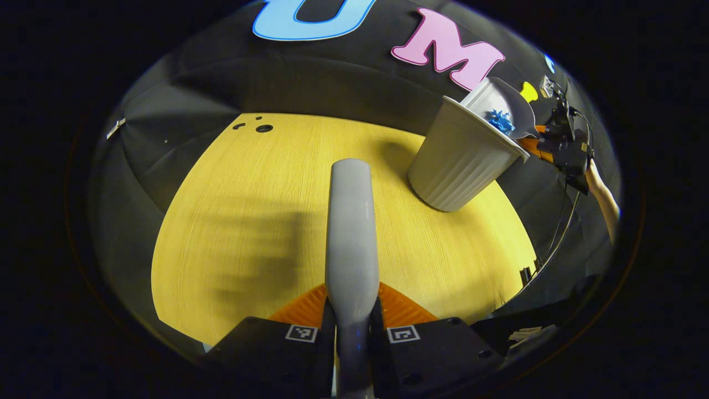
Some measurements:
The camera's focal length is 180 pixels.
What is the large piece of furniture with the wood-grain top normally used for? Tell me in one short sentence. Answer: A table is used for putting things on or working at.
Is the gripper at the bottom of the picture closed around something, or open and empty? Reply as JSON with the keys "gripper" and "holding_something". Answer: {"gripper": "closed", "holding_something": true}
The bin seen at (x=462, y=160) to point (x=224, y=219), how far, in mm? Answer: 450 millimeters
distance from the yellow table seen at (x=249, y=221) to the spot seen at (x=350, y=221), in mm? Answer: 231 millimeters
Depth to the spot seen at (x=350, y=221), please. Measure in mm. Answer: 124 millimeters
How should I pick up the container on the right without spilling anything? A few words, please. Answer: Keep it upright, grip the sides
